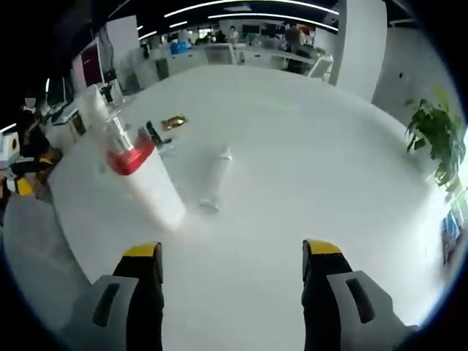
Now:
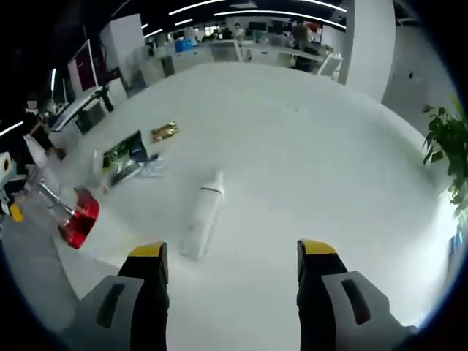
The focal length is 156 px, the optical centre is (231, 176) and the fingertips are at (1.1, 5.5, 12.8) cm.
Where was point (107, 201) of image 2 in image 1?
[119, 184]
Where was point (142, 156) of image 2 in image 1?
[156, 140]
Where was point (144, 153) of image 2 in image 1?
[157, 138]
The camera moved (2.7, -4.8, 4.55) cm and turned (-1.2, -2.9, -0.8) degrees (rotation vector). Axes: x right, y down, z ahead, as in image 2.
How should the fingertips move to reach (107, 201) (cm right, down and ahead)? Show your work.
Same point in image 1: (119, 184)
Lens distortion: too large to triangulate
Estimated depth ≈ 21.3 cm
Right of the camera ≈ -22.5 cm
Down from the camera ≈ 4.5 cm
Offset = (right, down, depth) - fingertips = (-22.5, 4.5, 21.3) - (1.1, 5.5, 12.8) = (-23.6, -1.0, 8.5) cm
Would closing now pinch that exact spot? no
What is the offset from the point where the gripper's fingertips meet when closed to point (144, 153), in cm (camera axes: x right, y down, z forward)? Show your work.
Same point in image 1: (157, 138)
Lens distortion: too large to triangulate
Estimated depth ≈ 27.1 cm
Right of the camera ≈ -17.2 cm
Down from the camera ≈ -4.5 cm
Offset = (right, down, depth) - fingertips = (-17.2, -4.5, 27.1) - (1.1, 5.5, 12.8) = (-18.3, -10.0, 14.3) cm
Would closing now pinch that exact spot? no
